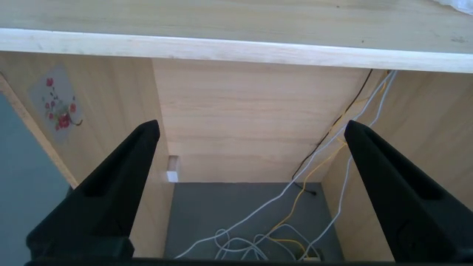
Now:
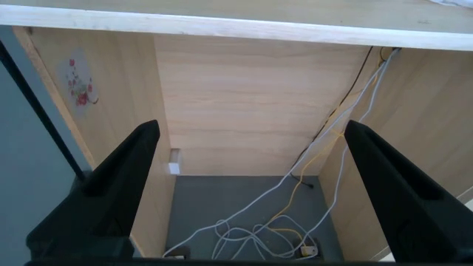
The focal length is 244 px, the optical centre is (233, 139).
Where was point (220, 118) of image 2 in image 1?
[220, 126]
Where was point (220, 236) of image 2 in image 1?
[220, 247]
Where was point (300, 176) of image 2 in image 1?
[303, 184]
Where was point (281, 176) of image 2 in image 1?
[284, 184]
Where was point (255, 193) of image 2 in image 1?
[256, 202]
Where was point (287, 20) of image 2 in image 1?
[298, 41]
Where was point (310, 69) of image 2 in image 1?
[315, 75]
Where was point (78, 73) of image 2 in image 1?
[58, 93]
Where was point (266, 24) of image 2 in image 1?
[273, 46]
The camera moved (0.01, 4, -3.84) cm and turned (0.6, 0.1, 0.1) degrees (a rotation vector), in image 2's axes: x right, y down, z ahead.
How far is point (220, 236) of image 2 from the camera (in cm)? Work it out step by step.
Same point in image 1: (220, 247)
Lens distortion: small
Corrected for the turn = (220, 247) rotated by (-0.6, -0.1, -0.1) degrees = (220, 250)
Parallax in y = 250 − 236 = 14 px
Pixels from centre = 250 − 139 = 111 px
Depth = (focal length × move down − pixels from centre × move ahead) ÷ parallax = (244 × 4 − 111 × (-3.84)) ÷ 14 = (976 − (-426.24)) ÷ 14 = 1402.24 ÷ 14 = 100.2 cm
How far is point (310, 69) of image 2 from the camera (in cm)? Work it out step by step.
Same point in image 1: (315, 75)
Lens distortion: small
Corrected for the turn = (315, 75) rotated by (-0.6, -0.1, -0.1) degrees = (314, 78)
Parallax in y = 78 − 69 = 9 px, too small to triangulate
Depth ≈ 78.5 cm
